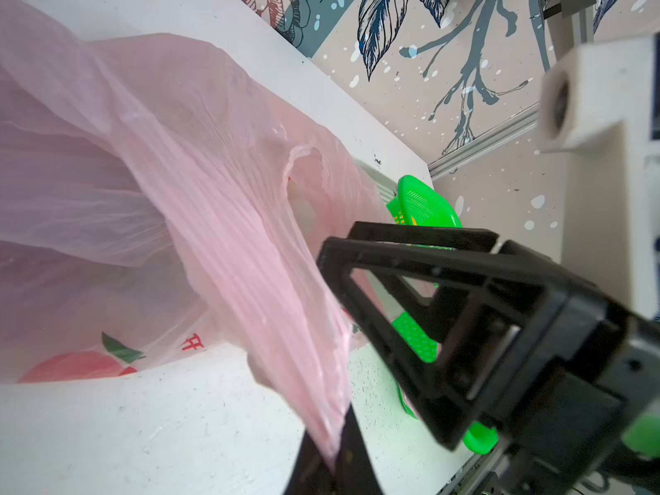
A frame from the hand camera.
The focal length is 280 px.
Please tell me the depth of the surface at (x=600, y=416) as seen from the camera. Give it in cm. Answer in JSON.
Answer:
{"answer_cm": 8}
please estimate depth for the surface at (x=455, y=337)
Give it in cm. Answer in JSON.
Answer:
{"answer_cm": 10}
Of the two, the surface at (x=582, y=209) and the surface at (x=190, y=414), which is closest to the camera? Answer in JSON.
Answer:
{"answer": "surface at (x=582, y=209)"}
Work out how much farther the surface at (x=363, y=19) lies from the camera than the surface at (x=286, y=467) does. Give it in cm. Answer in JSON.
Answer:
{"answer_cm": 26}
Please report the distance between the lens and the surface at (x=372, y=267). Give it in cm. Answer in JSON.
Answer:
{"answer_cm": 12}
